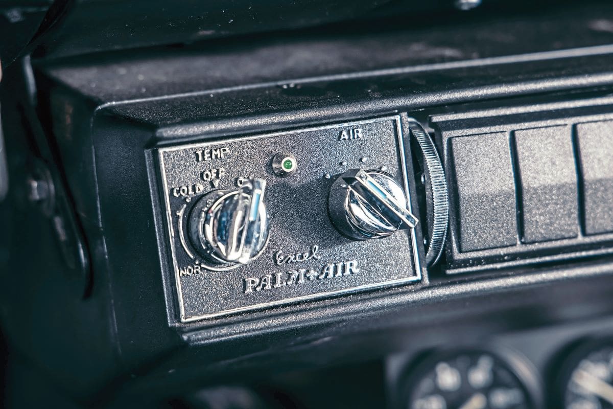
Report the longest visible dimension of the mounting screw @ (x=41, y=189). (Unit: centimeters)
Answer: 2.1 centimeters
